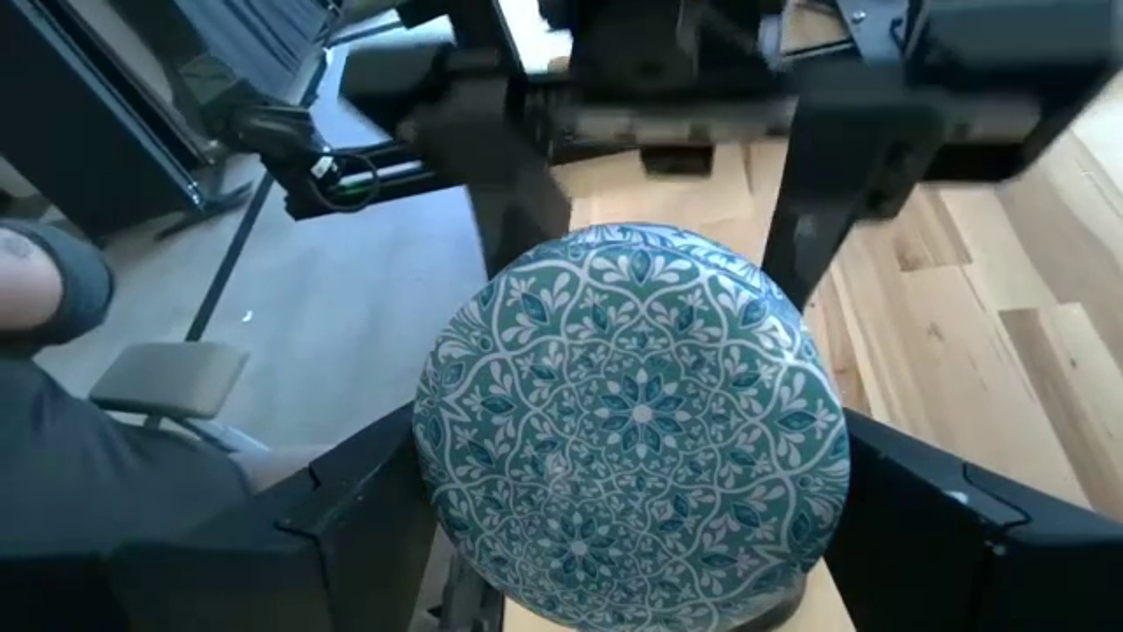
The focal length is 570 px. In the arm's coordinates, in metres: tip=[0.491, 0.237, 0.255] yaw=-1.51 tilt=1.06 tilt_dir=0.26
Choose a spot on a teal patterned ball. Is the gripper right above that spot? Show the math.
Teal patterned ball: pixel (636, 422)
Spot straight below the gripper: (626, 411)
Error right in the image: about 0.008 m
Error up in the image: about -0.018 m
Image right, in the arm's axes = (cos(yaw), sin(yaw)) = (cos(-1.51), sin(-1.51)) = (0.061, -0.998)
Image up, in the arm's axes = (-sin(yaw), cos(yaw)) = (0.998, 0.061)
Move = error right * image right + error up * image up = 0.008 * (0.061, -0.998) + (-0.018) * (0.998, 0.061) = (-0.017, -0.009) m
Goal = tip + move = (0.491, 0.237) + (-0.017, -0.009) = (0.474, 0.228) m
Distance to move = sqrt((-0.017)^2 + (-0.009)^2) = 0.019 m
Lined up (within 0.02 m)? 0.019 < 0.02, so yes
